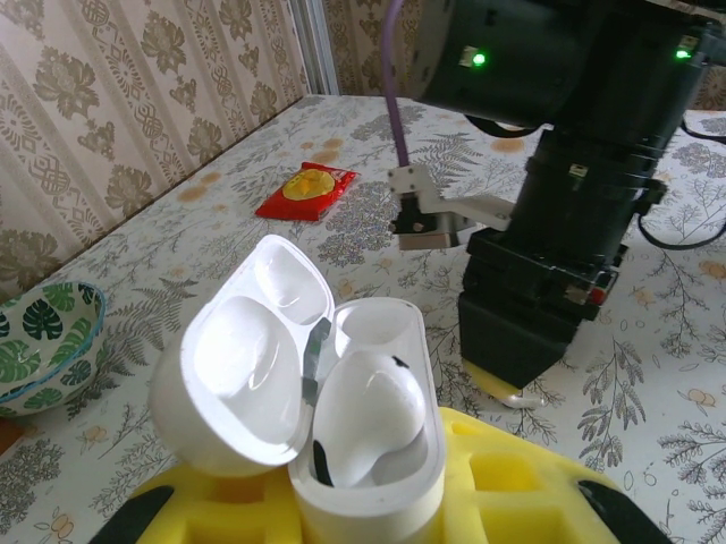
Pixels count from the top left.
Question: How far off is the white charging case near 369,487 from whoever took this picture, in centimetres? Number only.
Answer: 5.4

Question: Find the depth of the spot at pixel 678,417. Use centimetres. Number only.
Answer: 26.3

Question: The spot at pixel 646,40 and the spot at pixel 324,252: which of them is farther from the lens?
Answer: spot at pixel 324,252

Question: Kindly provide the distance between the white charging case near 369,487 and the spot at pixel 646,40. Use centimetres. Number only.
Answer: 20.5

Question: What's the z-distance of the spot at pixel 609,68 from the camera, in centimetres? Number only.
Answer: 18.5

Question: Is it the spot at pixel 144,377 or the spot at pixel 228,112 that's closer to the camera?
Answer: spot at pixel 144,377

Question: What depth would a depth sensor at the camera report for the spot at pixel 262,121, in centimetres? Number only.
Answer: 74.4

